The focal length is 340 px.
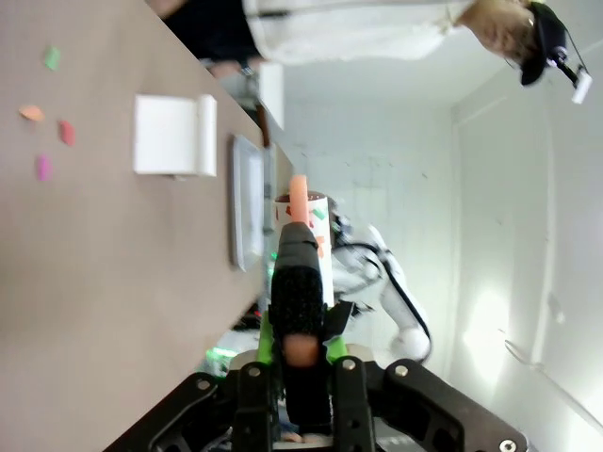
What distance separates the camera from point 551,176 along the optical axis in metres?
1.957

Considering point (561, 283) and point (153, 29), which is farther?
point (561, 283)

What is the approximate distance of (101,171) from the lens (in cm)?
33.2

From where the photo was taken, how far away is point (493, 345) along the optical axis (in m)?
2.824

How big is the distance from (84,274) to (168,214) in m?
0.219

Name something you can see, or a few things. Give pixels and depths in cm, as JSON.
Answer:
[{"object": "table", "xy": [85, 264], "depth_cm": 30.9}, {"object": "scraps", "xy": [67, 133], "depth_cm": 26.7}]

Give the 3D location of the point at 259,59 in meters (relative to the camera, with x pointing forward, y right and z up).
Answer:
(0.796, -0.125, 0.479)

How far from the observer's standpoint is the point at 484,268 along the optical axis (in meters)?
3.159

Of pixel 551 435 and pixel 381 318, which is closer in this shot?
pixel 551 435

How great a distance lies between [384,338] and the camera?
387.5 cm

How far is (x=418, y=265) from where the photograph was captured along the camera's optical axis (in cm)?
405.9

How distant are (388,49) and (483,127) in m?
2.878

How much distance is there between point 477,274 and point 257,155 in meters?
3.051

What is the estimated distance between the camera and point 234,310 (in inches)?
35.18

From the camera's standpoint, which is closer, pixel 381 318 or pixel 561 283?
pixel 561 283

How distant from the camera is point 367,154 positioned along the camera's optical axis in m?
3.976

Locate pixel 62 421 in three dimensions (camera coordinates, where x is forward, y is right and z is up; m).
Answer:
(0.242, -0.243, -0.177)

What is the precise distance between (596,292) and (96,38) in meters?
2.360
